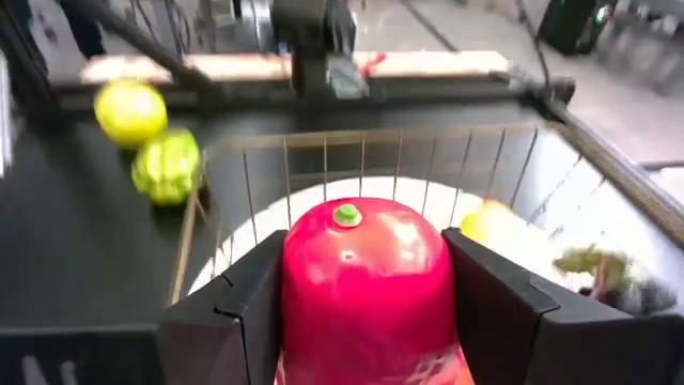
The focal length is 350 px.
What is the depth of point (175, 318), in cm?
5.8
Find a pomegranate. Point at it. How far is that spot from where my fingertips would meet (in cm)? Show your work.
Where the fingertips would meet: pixel (373, 249), depth ≈ 10.9 cm
Pomegranate: pixel (369, 295), depth ≈ 7.4 cm
Ahead = object depth − fingertip depth = 7.4 − 10.9 = -3.5 cm
Right of the fingertips ≈ -0.4 cm
Down from the fingertips ≈ 0.4 cm
Distance = √(ahead² + right² + down²) = √((-3.5)² + (-0.4)² + 0.4²) = 3.5 cm
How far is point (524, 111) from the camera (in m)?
0.543
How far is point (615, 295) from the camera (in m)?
0.175
